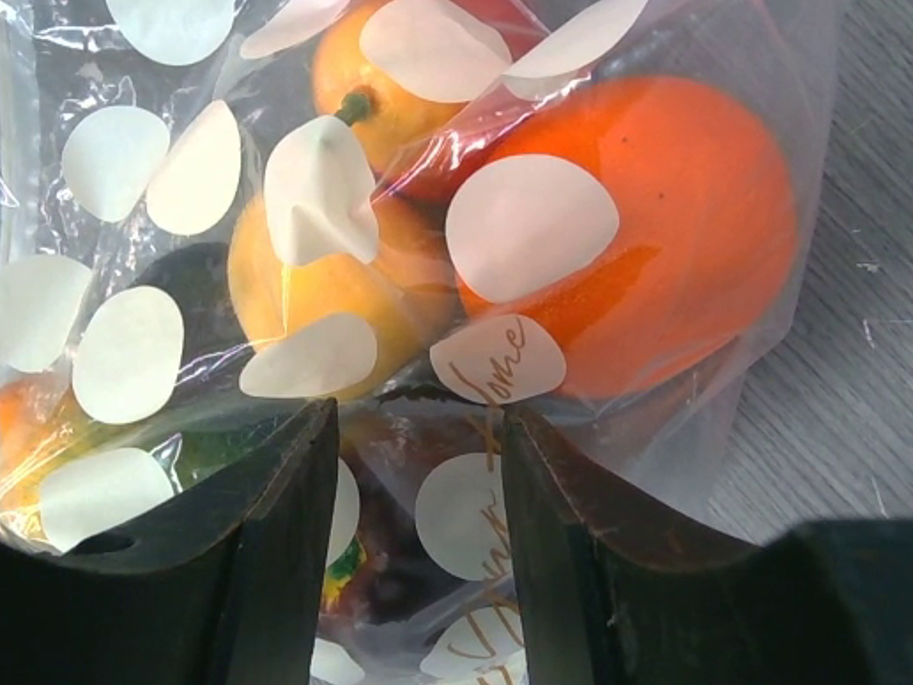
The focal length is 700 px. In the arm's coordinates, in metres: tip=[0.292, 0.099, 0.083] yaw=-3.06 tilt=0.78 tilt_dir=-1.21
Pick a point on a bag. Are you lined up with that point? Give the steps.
Bag: pixel (269, 156)
Going straight down, the gripper lands at: (417, 416)
Gap right in the image ≈ -0.023 m
Gap up in the image ≈ 0.053 m
Image right, in the arm's axes = (cos(yaw), sin(yaw)) = (cos(-3.06), sin(-3.06)) = (-0.997, -0.082)
Image up, in the arm's axes = (-sin(yaw), cos(yaw)) = (0.082, -0.997)
Move = gap right × image right + gap up × image up = -0.023 × (-0.997, -0.082) + 0.053 × (0.082, -0.997) = (0.027, -0.051) m
Goal = tip + move = (0.292, 0.099) + (0.027, -0.051) = (0.319, 0.048) m
Distance to move = √(0.027² + (-0.051)²) = 0.058 m
Lined up (within 0.02 m)? 0.058 ≥ 0.02, so no
